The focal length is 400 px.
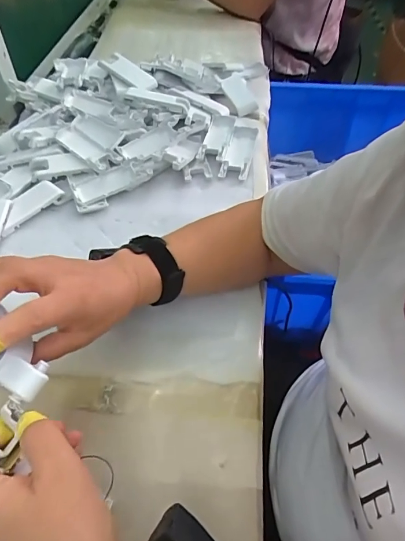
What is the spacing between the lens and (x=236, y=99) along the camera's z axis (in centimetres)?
75.2

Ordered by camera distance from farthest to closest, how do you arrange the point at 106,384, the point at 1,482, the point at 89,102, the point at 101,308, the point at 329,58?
the point at 329,58
the point at 89,102
the point at 106,384
the point at 101,308
the point at 1,482

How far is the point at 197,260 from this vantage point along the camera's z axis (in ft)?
1.398

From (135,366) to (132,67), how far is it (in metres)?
0.490

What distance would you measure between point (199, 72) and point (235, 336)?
1.601 feet

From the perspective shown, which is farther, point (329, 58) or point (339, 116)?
point (329, 58)

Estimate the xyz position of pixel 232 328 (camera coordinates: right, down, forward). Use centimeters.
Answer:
(3.2, 6.0, 42.2)

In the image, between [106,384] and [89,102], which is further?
[89,102]

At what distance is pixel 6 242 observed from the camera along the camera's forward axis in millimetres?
478

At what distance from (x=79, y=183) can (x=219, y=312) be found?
0.872 feet

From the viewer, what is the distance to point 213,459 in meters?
0.337

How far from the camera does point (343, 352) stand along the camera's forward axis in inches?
12.44

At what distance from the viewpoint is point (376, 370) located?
278mm

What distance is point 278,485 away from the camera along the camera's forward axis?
1.328 feet

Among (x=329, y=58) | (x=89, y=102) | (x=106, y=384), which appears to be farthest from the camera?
(x=329, y=58)

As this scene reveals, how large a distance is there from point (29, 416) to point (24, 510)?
2.39 inches

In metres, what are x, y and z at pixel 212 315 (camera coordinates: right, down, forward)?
(0.011, 0.047, 0.426)

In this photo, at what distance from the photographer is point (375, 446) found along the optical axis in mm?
272

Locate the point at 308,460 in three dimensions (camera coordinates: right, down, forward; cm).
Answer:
(10.4, 18.6, 39.5)

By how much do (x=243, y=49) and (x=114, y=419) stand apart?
0.878 meters

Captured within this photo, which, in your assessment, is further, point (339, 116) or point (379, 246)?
point (339, 116)

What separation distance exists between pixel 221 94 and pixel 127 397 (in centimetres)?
53.6

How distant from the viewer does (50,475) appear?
222 millimetres
